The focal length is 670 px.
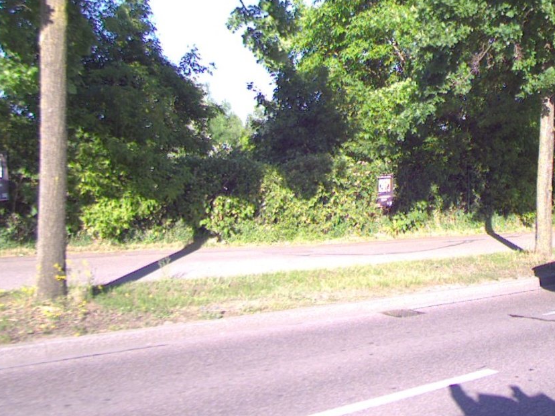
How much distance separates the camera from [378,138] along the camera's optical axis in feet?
64.6

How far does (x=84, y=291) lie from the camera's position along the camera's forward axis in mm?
8098

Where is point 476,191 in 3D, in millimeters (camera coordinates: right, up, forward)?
(6221, 487, 20314)

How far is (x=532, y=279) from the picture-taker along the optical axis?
1101 centimetres

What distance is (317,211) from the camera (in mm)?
16389

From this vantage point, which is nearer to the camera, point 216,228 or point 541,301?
point 541,301

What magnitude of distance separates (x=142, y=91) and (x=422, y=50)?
7251 millimetres

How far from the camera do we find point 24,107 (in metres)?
14.0

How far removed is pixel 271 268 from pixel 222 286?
1.82 m

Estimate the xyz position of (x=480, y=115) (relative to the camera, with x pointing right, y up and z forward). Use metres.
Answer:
(5.70, 2.49, 18.17)

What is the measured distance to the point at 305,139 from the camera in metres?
18.5

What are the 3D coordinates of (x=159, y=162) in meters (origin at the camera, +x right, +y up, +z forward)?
(-2.51, 0.96, 14.67)

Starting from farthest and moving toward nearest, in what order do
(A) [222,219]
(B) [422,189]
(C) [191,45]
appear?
1. (B) [422,189]
2. (C) [191,45]
3. (A) [222,219]

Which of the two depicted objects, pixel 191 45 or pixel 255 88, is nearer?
pixel 191 45

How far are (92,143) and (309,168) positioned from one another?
221 inches

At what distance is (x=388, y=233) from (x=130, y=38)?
26.2 ft

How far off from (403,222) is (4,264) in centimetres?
1036

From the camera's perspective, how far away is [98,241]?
13.4 metres

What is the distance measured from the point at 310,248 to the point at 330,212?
9.96 feet

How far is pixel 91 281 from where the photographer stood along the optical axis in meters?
9.49

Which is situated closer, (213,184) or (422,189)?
(213,184)

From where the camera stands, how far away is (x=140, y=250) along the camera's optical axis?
1295 centimetres

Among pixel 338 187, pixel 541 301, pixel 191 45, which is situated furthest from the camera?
pixel 338 187
